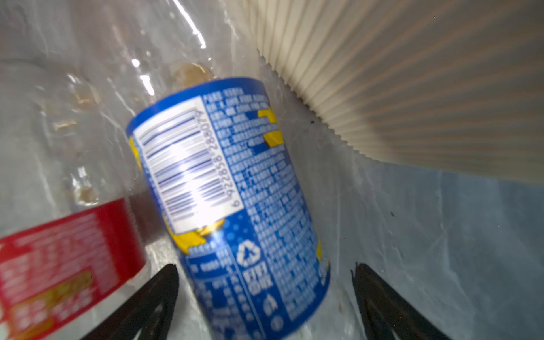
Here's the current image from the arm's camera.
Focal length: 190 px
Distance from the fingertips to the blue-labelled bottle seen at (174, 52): 4.9 inches.
